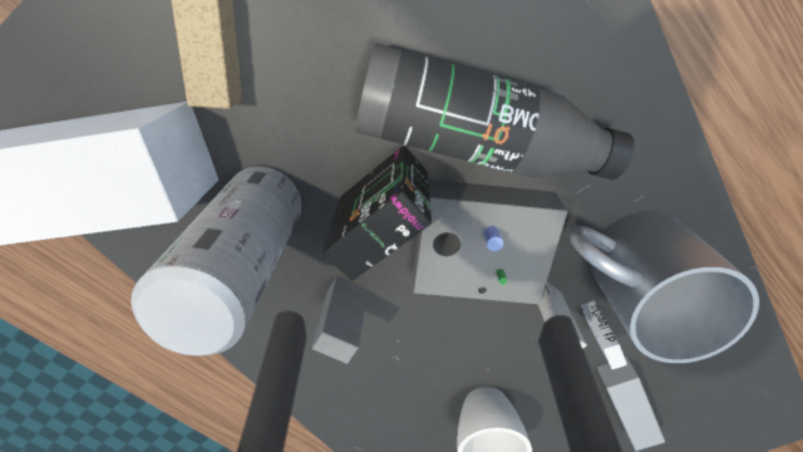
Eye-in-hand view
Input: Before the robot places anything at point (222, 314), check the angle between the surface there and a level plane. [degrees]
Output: 1
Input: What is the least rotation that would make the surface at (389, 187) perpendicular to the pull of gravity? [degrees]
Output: 90
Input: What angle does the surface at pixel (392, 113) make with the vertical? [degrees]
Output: 81
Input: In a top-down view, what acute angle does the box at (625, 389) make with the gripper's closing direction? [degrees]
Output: 60
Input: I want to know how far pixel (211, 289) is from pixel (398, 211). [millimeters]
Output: 99
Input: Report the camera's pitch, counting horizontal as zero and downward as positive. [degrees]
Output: 62
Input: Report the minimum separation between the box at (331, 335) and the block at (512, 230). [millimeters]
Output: 42
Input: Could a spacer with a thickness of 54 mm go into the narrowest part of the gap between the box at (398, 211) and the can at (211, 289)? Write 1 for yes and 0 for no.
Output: 0
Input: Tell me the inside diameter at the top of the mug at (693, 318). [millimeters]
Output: 69
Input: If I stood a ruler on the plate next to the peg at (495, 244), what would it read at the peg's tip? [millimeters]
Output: 15
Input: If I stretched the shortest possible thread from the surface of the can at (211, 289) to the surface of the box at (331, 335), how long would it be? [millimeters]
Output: 55
